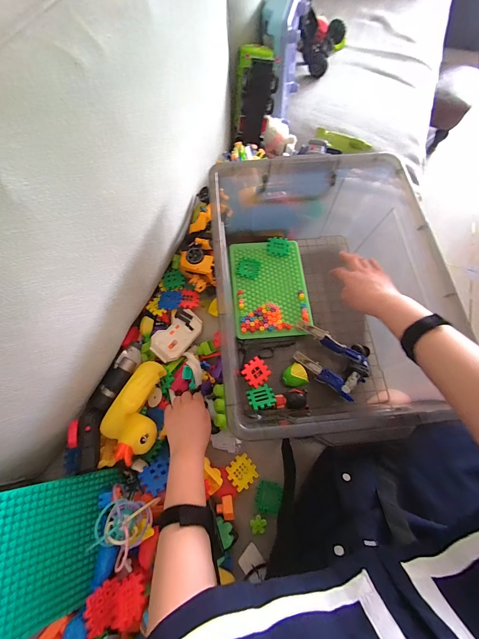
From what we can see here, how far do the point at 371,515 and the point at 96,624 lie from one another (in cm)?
42.2

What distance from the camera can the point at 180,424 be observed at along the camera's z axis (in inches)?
18.68

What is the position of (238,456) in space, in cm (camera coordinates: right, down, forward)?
(-0.3, 26.9, 56.8)

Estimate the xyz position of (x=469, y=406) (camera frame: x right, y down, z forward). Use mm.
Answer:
(238, 90, 302)

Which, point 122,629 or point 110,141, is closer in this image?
point 110,141

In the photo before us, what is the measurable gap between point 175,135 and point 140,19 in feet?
0.495

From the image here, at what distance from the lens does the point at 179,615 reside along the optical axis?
0.240m

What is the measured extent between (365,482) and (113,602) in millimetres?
426

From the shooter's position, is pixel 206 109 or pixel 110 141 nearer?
pixel 110 141

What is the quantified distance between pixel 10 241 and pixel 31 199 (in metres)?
0.051

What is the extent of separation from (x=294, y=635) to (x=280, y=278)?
57.1 centimetres

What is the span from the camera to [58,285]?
1.146 ft

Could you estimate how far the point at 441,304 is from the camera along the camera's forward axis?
46.9 centimetres

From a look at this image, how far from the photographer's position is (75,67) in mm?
304

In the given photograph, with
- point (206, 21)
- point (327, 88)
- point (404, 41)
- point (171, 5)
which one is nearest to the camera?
point (171, 5)

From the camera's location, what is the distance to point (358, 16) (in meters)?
1.127

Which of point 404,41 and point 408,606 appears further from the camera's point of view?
point 404,41

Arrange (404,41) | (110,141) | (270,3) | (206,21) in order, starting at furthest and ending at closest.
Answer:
(404,41), (270,3), (206,21), (110,141)

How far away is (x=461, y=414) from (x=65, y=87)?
21.96 inches

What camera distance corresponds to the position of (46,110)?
11.29 inches

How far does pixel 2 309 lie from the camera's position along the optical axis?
0.295 m

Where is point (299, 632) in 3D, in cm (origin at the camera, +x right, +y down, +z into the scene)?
(4.7, 24.8, 23.5)

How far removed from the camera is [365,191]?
654mm
